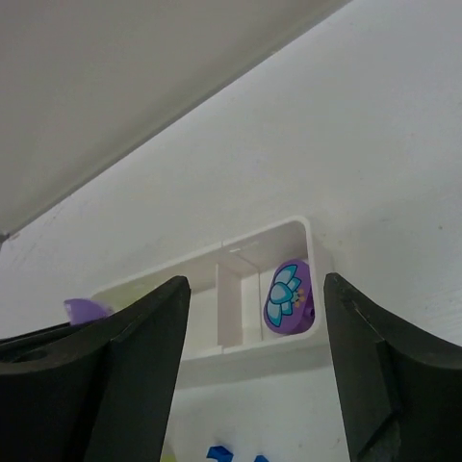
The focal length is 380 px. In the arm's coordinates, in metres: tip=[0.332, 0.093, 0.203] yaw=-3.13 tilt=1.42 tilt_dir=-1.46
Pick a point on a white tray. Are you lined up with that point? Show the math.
White tray: at (230, 273)
Spot straight below the gripper: (402, 359)
Offset right in the picture ≈ -0.143 m
Offset up in the picture ≈ 0.095 m
Picture right, in the arm's axes = (cos(yaw), sin(yaw)) = (cos(-3.13), sin(-3.13)) = (-1.000, -0.012)
Picture up, in the arm's axes = (-sin(yaw), cos(yaw)) = (0.012, -1.000)
Move = offset right × picture right + offset up × picture up = -0.143 × (-1.000, -0.012) + 0.095 × (0.012, -1.000) = (0.144, -0.093) m
Target = tip + move = (0.332, 0.093) + (0.144, -0.093) = (0.476, 0.000) m
Distance to move = √(0.144² + (-0.093)²) = 0.171 m
Lined up (within 0.02 m)? 0.171 ≥ 0.02, so no
